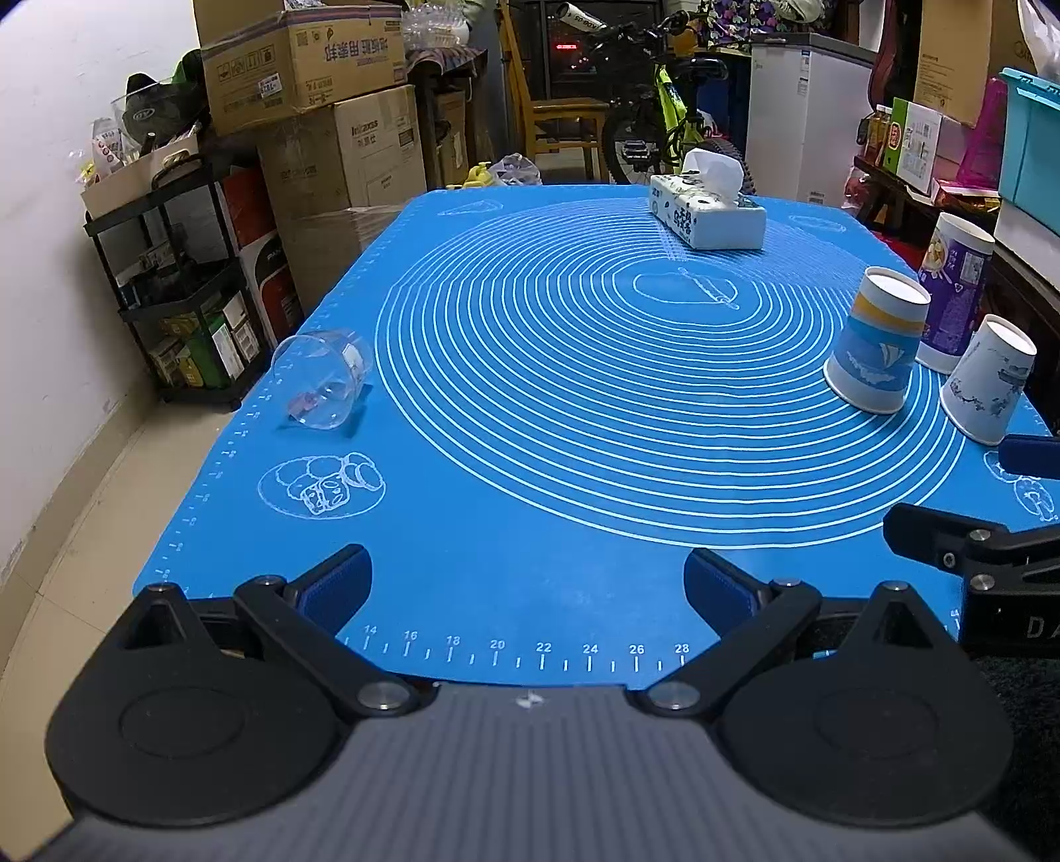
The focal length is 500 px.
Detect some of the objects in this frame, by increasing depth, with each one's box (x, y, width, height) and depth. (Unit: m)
white paper cup: [824, 267, 107, 147]; 0.276 m
tissue box: [650, 172, 117, 79]; 0.458 m
cardboard box: [202, 4, 204, 131]; 0.671 m
cardboard box: [258, 86, 168, 135]; 0.954 m
black storage rack: [85, 154, 187, 256]; 0.981 m
cardboard box: [280, 204, 123, 109]; 1.067 m
white refrigerator: [746, 33, 130, 174]; 1.098 m
green bicycle: [556, 3, 199, 191]; 1.467 m
cardboard box: [435, 90, 35, 96]; 1.595 m
wooden chair: [499, 0, 111, 182]; 1.840 m

